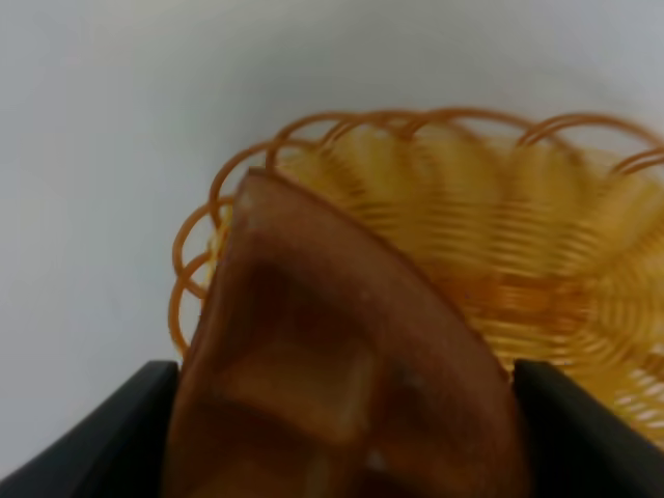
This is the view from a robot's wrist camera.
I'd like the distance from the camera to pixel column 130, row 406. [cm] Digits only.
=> 9.7
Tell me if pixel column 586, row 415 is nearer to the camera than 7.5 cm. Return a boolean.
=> False
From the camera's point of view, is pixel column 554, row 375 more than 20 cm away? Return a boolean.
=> False
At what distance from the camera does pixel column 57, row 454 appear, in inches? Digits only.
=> 3.3
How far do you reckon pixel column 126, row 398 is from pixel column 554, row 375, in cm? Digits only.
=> 7.3
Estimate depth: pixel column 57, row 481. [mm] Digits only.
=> 78
